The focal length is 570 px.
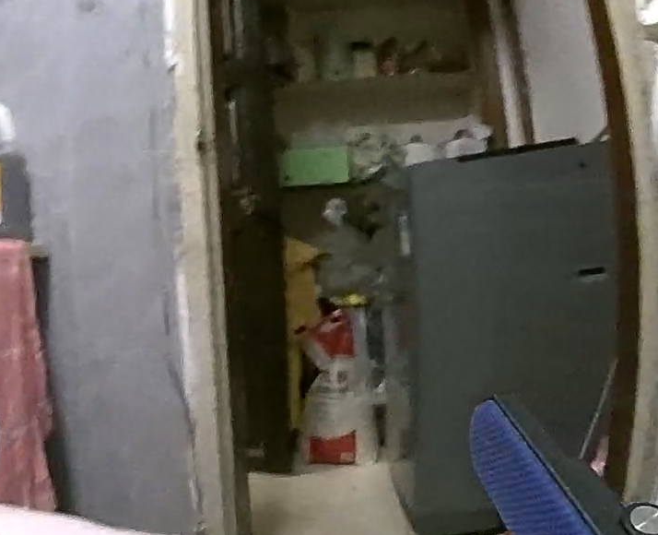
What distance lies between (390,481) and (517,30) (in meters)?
1.504

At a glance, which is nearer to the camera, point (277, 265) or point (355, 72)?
point (277, 265)

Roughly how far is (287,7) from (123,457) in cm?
177.8

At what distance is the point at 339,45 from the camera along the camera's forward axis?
2029 mm

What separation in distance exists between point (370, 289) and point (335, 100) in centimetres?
75.5

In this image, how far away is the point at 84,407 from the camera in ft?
2.615

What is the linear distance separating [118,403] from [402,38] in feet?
5.685

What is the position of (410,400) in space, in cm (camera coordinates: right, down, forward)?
(18.7, 29.5, 123.7)

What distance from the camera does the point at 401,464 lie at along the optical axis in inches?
54.20

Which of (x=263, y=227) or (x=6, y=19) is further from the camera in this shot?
(x=263, y=227)

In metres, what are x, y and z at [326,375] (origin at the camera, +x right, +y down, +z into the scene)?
(-0.002, 0.326, 1.698)

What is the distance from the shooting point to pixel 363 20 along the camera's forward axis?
2.021 m

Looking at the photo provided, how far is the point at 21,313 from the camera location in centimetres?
68.4

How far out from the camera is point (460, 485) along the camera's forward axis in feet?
3.873

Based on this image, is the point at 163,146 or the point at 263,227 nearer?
the point at 163,146

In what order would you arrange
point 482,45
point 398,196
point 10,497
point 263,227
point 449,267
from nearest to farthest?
point 10,497
point 449,267
point 398,196
point 263,227
point 482,45

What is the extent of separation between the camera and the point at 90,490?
805mm

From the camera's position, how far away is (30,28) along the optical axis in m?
0.762

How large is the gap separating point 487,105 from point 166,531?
171.4 centimetres

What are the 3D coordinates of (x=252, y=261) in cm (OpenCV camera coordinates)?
(-21.9, -1.7, 162.7)

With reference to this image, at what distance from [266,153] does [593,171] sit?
3.045ft

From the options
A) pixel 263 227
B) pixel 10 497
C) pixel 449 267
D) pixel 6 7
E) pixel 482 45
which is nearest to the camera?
pixel 10 497

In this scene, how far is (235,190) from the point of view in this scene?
161.5 cm
